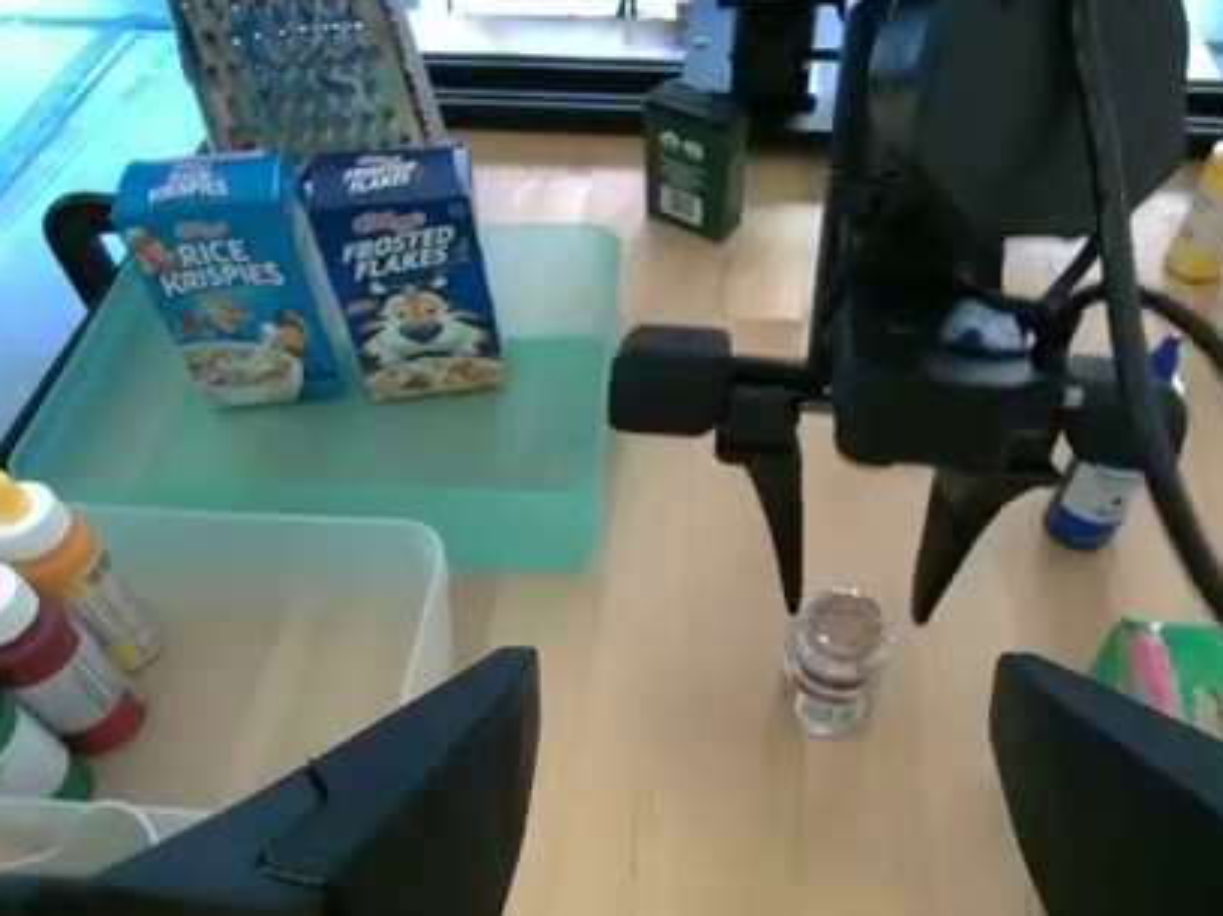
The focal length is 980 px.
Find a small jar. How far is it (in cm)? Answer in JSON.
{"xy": [833, 644], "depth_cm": 36.6}
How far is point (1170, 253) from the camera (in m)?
0.59
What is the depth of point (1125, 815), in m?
0.08
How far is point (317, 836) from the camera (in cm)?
6.4
